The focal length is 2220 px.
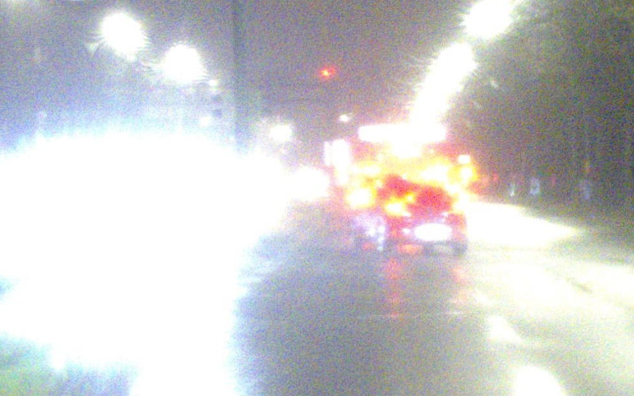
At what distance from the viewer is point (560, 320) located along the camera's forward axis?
22338 mm

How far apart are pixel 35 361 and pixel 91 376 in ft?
1.34

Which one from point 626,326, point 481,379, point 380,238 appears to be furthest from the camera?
point 380,238

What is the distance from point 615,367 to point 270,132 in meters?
24.7

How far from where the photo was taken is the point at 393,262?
138 feet

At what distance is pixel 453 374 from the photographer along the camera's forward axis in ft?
56.8

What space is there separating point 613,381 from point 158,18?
2622cm

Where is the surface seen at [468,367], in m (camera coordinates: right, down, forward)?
(1.21, 1.35, 17.74)

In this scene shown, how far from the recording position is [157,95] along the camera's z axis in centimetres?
4225

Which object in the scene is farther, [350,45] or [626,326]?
[350,45]

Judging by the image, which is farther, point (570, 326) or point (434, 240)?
point (434, 240)

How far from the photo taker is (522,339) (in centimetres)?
1988

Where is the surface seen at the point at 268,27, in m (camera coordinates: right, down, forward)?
(-0.93, -3.21, 42.15)

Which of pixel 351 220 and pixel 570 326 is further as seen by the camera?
pixel 351 220

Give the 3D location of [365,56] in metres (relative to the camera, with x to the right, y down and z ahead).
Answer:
(0.92, -2.67, 42.10)

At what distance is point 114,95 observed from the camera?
42.2m

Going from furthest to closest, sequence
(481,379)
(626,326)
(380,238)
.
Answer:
1. (380,238)
2. (626,326)
3. (481,379)

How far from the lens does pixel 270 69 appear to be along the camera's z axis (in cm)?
4228

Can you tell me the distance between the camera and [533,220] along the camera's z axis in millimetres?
41996

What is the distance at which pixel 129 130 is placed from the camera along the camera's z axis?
42.2 m

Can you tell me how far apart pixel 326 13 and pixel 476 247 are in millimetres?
5271

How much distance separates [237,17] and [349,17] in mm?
2128

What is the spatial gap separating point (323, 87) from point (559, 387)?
26656 millimetres
